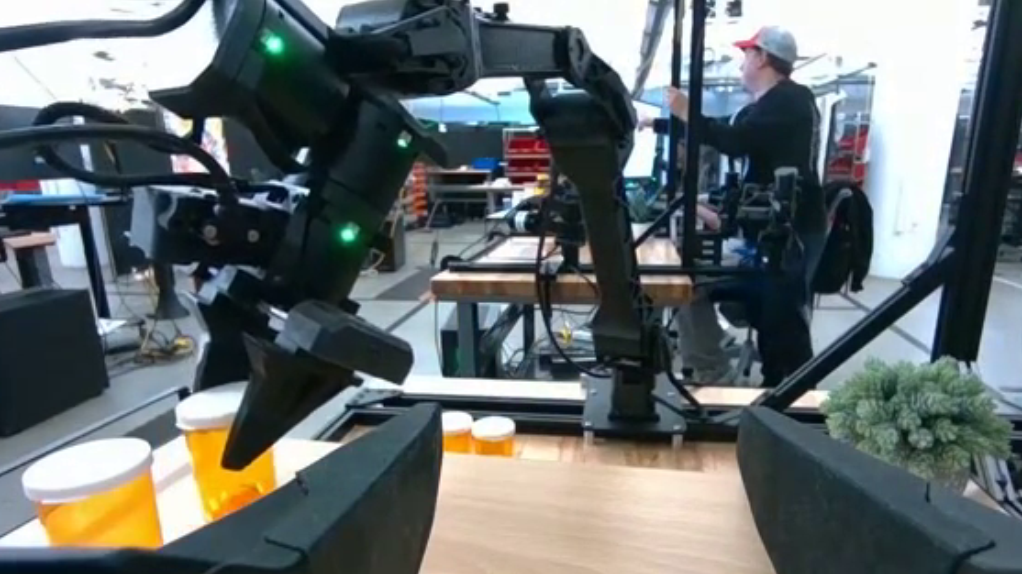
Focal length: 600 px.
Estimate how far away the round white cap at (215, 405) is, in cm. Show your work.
Physical size ≈ 3.2 cm
Opposite edges: (177, 408), (239, 404)
Size in pixels = √((239 − 177)² + (408 − 404)²) = 62 px
Depth = focal length × physical size / size in pixels = 600 × 3.2 / 62 = 31.0 cm
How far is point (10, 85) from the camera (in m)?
3.815
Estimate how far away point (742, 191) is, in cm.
190.5
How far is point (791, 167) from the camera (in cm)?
192.3
